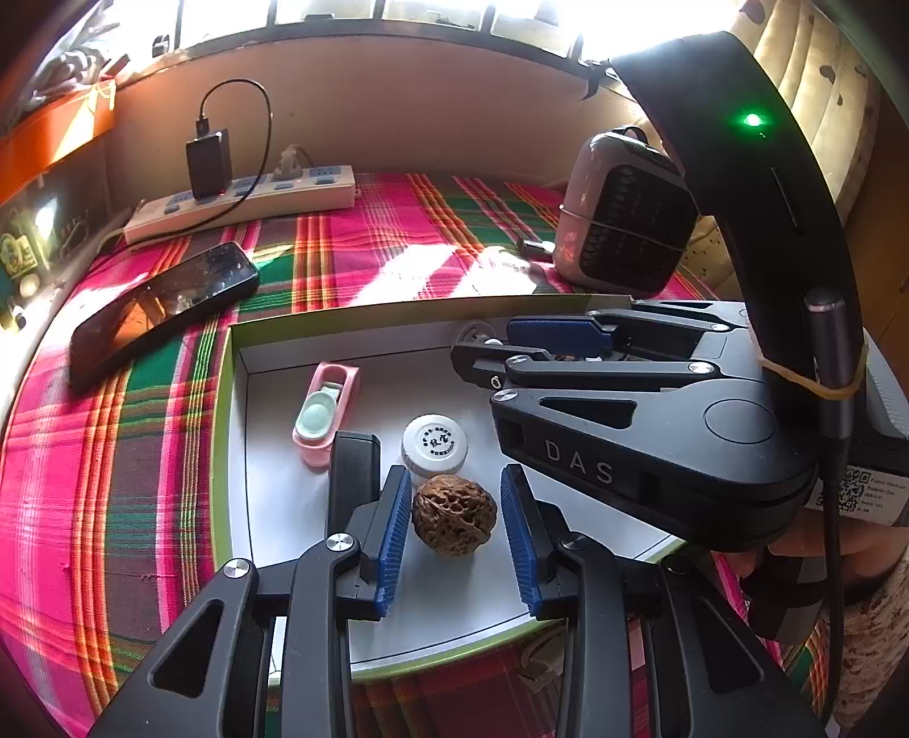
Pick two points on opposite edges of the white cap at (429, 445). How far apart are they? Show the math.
Real span ≈ 2.7 cm
Edges: (401, 450), (467, 439)
Span in pixels = √((467 - 401)² + (450 - 439)²) = 67 px
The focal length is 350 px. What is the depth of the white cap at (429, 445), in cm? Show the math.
Distance = focal length × real span / span in pixels = 350 × 2.7 / 67 = 14.1 cm
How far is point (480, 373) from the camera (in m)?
0.14
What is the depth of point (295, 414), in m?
0.15
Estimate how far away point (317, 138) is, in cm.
34.4
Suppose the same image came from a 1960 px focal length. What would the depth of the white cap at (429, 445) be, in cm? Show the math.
Distance = focal length × real span / span in pixels = 1960 × 2.7 / 67 = 79.0 cm
